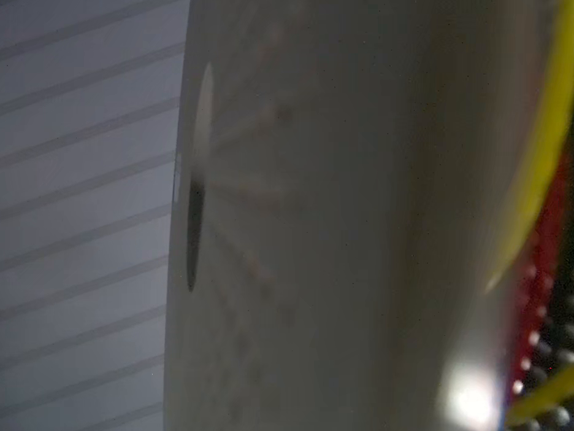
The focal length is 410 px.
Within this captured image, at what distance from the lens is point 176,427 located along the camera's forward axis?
0.279ft

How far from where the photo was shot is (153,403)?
506mm

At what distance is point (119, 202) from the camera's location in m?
0.479

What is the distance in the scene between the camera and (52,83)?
44.8 cm

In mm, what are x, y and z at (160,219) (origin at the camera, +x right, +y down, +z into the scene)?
(-159, 5, 495)

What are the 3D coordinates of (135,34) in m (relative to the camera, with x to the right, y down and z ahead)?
(-0.183, -0.204, 0.473)

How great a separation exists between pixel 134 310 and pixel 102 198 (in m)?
0.139

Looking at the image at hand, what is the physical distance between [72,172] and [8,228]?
0.338ft

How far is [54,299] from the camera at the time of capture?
0.462 m

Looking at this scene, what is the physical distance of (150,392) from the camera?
1.654 feet

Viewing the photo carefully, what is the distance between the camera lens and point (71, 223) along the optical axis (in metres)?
0.463

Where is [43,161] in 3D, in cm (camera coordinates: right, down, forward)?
(-29.5, -6.2, 44.9)

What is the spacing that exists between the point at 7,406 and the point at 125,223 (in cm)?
27.0

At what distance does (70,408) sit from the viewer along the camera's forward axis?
1.564ft

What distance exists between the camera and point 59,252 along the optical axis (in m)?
0.461
